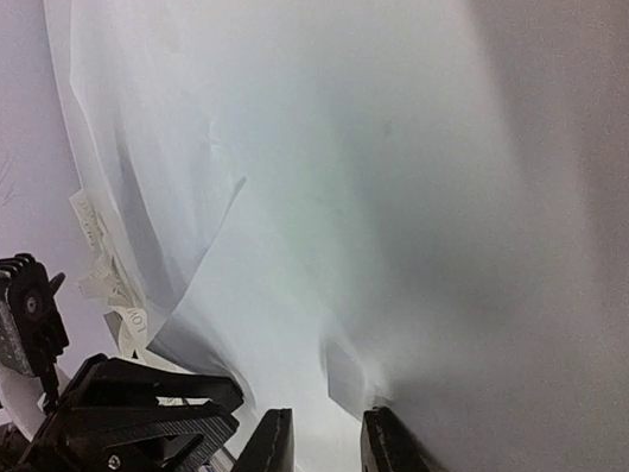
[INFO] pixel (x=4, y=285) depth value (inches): 5.7
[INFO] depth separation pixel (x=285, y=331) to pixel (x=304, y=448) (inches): 1.3
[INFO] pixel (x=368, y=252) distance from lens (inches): 2.9
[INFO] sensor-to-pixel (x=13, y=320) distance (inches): 5.7
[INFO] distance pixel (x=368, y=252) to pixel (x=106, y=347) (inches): 25.5
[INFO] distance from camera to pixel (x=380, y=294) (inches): 3.0
